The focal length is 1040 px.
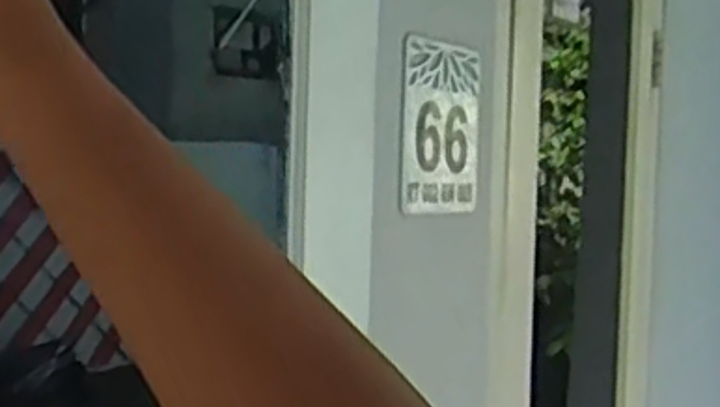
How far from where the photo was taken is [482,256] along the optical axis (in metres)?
1.029

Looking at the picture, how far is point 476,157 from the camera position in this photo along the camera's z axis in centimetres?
99.3

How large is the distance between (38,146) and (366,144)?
42.8 cm

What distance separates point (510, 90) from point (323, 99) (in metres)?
0.321

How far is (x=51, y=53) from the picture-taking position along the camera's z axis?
1.129 feet

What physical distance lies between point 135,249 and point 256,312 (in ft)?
0.154

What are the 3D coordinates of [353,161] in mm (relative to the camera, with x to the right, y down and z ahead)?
(-5, -31, 772)

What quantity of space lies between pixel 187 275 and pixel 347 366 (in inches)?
2.54

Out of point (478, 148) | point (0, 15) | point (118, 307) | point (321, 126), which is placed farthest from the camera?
point (478, 148)

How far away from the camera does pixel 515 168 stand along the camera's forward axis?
42.05 inches

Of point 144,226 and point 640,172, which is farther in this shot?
point 640,172

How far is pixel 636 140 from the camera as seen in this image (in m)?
1.440

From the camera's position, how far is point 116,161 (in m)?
0.349

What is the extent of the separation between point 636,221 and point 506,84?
52.8cm

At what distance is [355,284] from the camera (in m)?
0.769

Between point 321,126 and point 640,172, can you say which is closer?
point 321,126

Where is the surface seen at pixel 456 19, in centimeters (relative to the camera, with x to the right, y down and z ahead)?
(9.3, -17.8, 101.5)

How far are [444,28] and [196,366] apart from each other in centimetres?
71.1

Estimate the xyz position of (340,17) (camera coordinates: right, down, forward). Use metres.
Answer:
(-0.015, -0.137, 0.770)

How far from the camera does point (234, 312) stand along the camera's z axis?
1.158 feet

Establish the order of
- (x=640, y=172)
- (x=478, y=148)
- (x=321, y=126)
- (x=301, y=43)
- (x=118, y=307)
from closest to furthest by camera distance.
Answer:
(x=118, y=307) < (x=301, y=43) < (x=321, y=126) < (x=478, y=148) < (x=640, y=172)

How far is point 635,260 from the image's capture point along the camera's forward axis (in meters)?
1.534

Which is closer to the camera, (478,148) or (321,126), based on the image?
(321,126)
